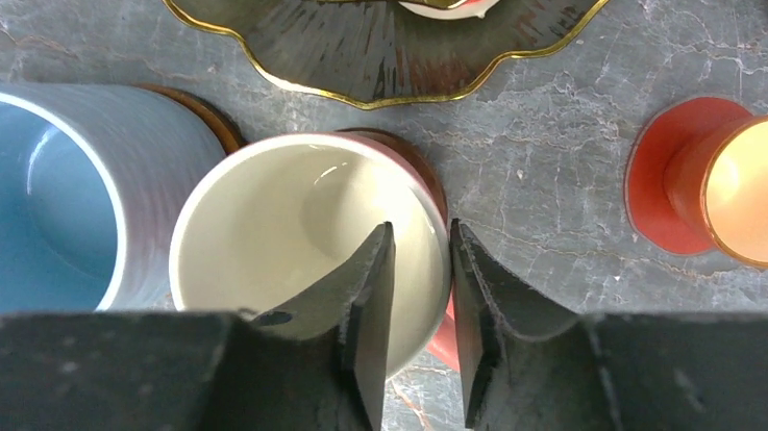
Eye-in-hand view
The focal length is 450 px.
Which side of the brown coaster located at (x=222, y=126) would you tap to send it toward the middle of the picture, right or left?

left

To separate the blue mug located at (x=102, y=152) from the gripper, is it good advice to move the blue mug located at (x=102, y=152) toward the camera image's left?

yes

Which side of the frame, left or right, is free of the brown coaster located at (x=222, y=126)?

right

